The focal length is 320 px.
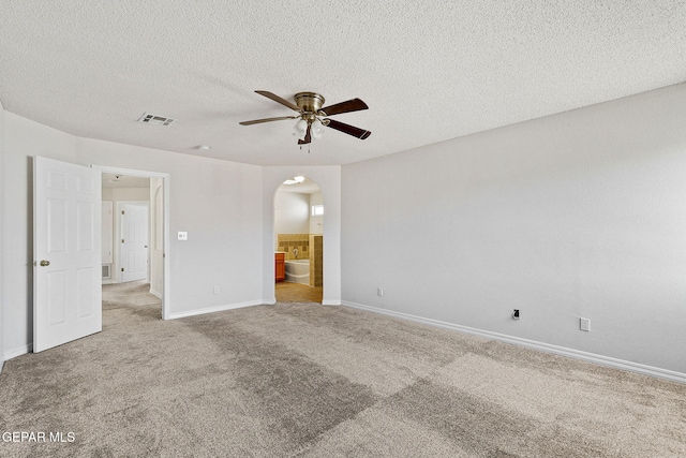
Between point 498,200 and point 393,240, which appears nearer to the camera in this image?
point 498,200

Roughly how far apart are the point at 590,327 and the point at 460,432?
2.01m

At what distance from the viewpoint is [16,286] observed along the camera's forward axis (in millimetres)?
3279

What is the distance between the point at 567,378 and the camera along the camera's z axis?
8.87ft

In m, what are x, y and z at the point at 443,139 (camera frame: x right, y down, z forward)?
(1.30, -1.15, 4.14)

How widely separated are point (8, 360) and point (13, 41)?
2.93 m

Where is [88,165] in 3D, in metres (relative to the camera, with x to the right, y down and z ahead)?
(-3.24, -0.80, 4.06)

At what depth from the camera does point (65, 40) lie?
6.58ft

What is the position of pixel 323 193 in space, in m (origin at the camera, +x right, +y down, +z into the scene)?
(-0.35, -0.62, 5.64)

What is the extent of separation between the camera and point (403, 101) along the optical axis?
295 centimetres

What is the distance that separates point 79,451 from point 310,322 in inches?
111

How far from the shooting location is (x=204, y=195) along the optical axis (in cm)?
504

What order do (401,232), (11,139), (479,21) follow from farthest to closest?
(401,232) → (11,139) → (479,21)

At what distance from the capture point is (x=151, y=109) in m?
3.12

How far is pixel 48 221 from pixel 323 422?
3588mm

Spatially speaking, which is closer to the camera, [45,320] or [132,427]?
[132,427]

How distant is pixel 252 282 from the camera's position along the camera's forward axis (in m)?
5.55

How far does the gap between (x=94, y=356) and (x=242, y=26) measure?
3.36m

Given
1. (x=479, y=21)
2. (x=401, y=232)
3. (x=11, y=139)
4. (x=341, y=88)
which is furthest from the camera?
(x=401, y=232)

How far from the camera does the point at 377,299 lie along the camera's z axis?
5027 millimetres

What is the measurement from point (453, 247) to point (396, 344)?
1.47 metres

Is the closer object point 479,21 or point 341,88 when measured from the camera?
point 479,21

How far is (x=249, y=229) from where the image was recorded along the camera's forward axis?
18.1 ft
